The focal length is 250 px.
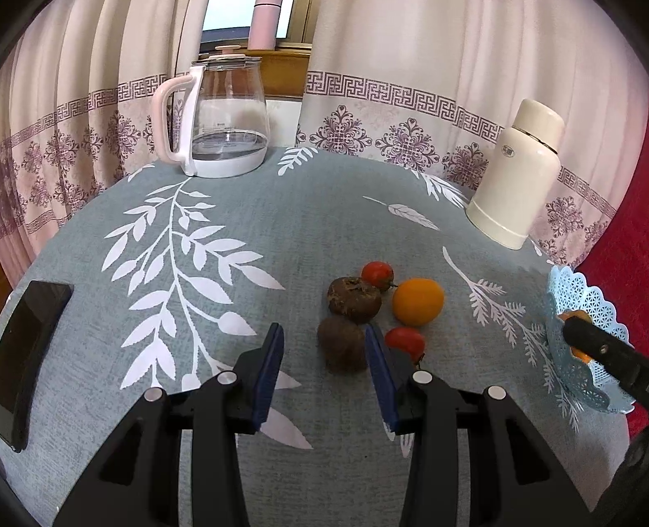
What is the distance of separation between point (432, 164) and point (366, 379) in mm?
516

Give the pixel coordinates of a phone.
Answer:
[28, 339]

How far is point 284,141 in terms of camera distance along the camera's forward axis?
0.53 meters

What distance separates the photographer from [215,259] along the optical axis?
21.2 cm

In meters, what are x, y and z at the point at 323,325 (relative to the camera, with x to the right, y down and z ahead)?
(-0.001, 0.041, 0.161)

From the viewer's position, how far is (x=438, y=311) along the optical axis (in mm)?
185

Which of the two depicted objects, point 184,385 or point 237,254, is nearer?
point 184,385

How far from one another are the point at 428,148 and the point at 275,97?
0.36 meters

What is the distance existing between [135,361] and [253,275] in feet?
0.39

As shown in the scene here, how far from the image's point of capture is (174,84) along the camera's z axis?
223 mm

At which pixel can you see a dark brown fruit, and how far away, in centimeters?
(342, 347), 14.8 centimeters

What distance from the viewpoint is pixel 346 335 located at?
0.492 ft

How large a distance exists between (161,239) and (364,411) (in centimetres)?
23.8

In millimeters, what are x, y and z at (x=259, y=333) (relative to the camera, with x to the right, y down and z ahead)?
(-45, 49, 167)

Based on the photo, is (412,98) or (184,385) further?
(412,98)

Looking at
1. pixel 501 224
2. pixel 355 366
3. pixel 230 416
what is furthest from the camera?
pixel 501 224

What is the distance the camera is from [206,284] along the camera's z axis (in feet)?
0.62

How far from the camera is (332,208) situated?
0.31 m

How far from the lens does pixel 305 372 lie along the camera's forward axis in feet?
0.50
